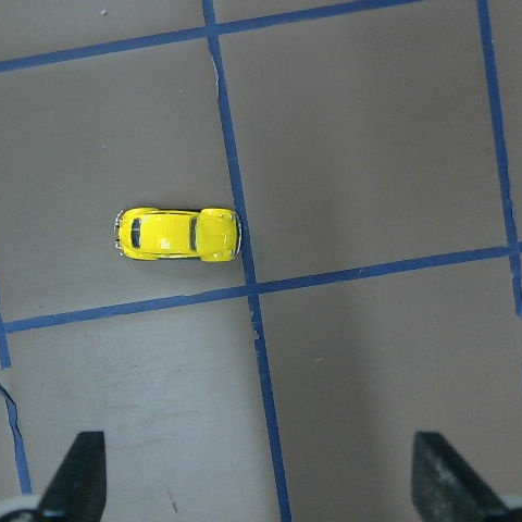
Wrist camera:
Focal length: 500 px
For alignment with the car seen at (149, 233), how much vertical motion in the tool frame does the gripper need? Around 54 mm up, I think.
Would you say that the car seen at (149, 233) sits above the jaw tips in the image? Yes.
